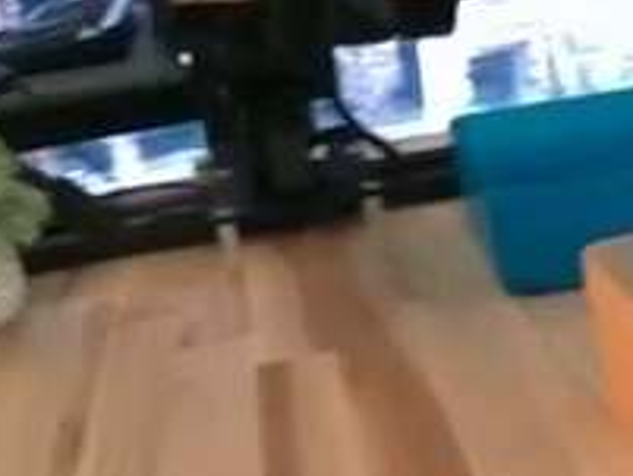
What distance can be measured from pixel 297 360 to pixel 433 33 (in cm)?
19.3

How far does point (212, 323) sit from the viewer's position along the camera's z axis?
0.63 meters

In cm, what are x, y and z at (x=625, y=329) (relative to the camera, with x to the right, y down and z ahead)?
(13.2, 3.9, 42.5)

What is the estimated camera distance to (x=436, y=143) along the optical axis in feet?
3.10

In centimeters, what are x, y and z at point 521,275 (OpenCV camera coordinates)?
(12.0, 2.2, 58.6)

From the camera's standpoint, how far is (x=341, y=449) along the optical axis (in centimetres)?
46.7

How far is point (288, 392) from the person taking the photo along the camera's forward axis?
1.733 feet

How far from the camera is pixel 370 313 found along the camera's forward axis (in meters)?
0.61

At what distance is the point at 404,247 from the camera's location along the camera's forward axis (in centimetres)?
70.5

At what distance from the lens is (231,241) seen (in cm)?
75.8

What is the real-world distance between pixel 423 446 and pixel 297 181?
0.34 m

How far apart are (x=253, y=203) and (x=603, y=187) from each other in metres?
0.28

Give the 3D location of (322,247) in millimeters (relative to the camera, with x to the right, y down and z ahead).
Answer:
(7, 8, 730)

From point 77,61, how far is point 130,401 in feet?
2.42

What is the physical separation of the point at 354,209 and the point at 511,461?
37.3 centimetres

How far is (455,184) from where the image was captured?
0.79 metres

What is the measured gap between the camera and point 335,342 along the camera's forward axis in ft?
1.90
